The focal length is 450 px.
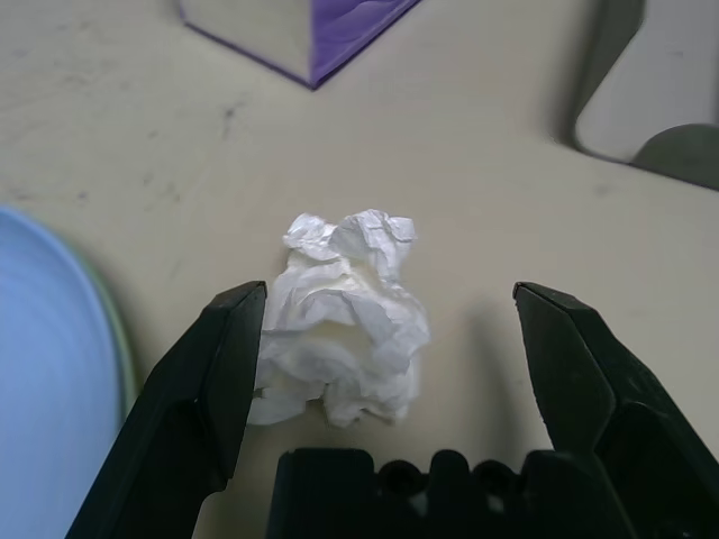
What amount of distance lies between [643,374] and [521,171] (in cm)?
11.5

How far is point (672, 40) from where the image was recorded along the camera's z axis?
0.205 metres

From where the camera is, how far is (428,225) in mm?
167

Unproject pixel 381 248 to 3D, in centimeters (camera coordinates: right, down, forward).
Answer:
(0.6, -0.7, 12.7)

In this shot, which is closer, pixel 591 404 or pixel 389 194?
pixel 591 404

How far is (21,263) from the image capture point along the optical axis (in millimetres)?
138

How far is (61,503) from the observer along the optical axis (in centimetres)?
10.9

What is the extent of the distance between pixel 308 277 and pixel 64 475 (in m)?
0.081

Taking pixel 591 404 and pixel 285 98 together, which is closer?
pixel 591 404

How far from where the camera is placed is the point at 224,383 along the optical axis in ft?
0.288

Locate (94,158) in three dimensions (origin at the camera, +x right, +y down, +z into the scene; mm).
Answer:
(-115, -49, 191)

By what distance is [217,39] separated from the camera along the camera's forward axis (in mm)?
227

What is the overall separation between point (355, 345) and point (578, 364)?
57 mm

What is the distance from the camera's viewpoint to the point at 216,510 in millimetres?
124

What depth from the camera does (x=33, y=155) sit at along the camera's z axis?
0.635ft

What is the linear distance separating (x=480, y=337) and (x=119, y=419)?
10.7cm

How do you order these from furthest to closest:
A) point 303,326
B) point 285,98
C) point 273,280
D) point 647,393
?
point 285,98, point 273,280, point 303,326, point 647,393

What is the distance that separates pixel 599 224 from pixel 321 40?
0.134 metres

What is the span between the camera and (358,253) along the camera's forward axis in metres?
0.128

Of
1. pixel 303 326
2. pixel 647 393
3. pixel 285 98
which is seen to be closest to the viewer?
pixel 647 393

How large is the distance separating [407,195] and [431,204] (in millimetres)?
10

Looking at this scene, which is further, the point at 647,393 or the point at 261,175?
the point at 261,175

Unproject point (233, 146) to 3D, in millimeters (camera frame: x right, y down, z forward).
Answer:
(-55, -54, 191)
